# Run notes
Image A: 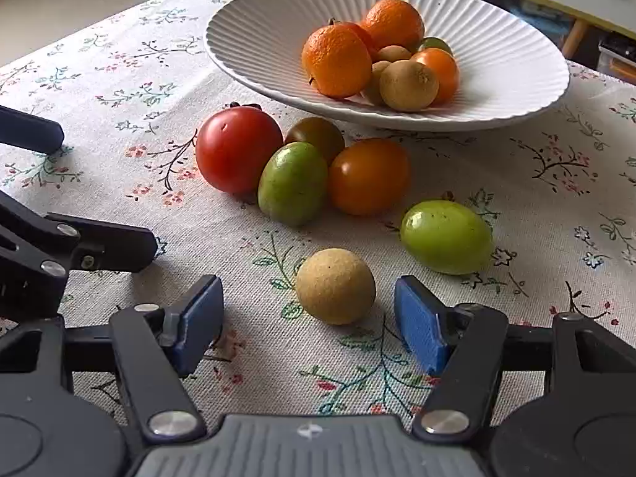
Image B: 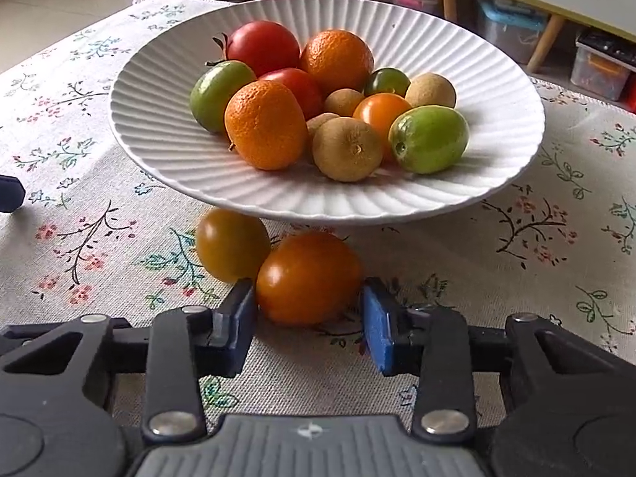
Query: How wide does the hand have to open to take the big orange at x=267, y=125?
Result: Around 3.0 centimetres across.
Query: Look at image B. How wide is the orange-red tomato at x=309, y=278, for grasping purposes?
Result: Best guess: 3.5 centimetres.
